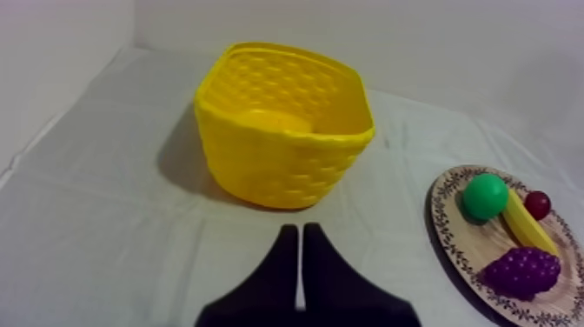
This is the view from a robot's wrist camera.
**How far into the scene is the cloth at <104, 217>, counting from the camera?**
0.321m

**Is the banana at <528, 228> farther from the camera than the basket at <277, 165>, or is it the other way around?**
the banana

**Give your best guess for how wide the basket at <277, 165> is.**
0.176m

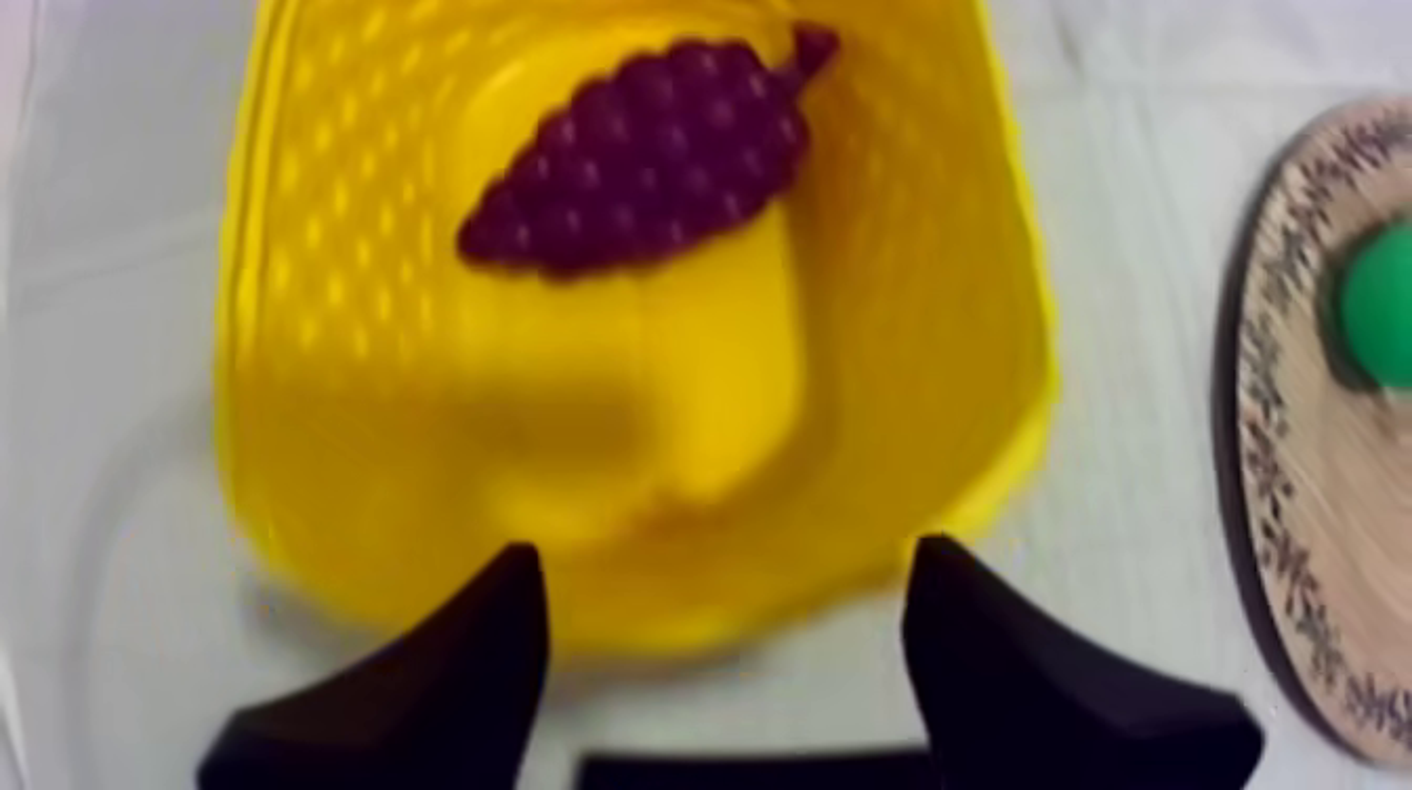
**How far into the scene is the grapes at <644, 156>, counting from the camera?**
0.229m

